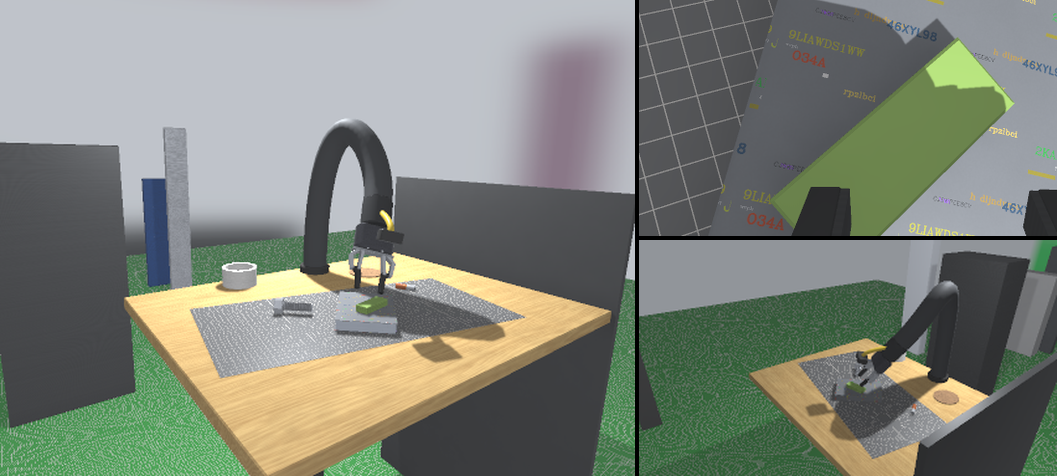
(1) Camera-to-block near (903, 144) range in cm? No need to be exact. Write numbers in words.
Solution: Thirteen centimetres.
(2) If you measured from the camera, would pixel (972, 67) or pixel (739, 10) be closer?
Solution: Pixel (972, 67).
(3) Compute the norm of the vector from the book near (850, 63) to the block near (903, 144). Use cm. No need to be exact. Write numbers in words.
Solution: Four centimetres.
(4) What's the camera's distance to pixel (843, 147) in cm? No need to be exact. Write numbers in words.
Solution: Thirteen centimetres.
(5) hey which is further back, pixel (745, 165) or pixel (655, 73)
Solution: Pixel (655, 73).
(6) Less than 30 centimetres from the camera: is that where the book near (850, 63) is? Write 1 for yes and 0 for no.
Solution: 1
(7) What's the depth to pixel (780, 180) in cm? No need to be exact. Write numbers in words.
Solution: Fourteen centimetres.
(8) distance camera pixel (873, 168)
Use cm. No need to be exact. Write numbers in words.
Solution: Thirteen centimetres.
